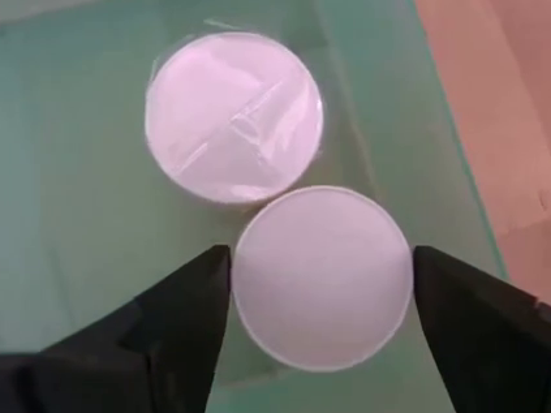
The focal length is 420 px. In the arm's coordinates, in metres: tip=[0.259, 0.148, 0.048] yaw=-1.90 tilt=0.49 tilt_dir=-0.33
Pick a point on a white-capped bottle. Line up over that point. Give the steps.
White-capped bottle: pixel (322, 256)
Going straight down, the gripper lands at: (329, 261)
Gap right in the image ≈ -0.003 m
Gap up in the image ≈ 0.001 m
Image right, in the arm's axes = (cos(yaw), sin(yaw)) = (cos(-1.90), sin(-1.90)) = (-0.323, -0.946)
Image up, in the arm's axes = (-sin(yaw), cos(yaw)) = (0.946, -0.323)
Move = gap right * image right + gap up * image up = -0.003 * (-0.323, -0.946) + 0.001 * (0.946, -0.323) = (0.002, 0.003) m
Target = tip + move = (0.259, 0.148) + (0.002, 0.003) = (0.261, 0.151) m
Distance to move = sqrt(0.002^2 + 0.003^2) = 0.004 m
Lined up already (within 0.02 m)? 0.004 < 0.02, so yes
